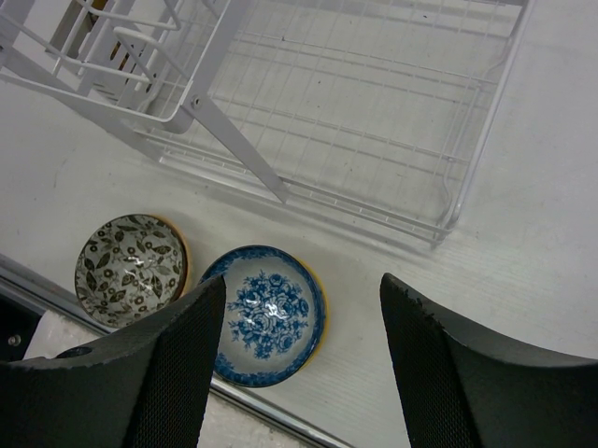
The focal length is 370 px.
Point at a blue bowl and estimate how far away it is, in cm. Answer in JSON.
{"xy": [265, 313], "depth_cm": 36.1}
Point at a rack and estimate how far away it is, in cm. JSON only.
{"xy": [375, 121], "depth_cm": 41.9}
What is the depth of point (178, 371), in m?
0.095
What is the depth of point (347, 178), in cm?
41.2
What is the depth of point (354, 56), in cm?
44.2
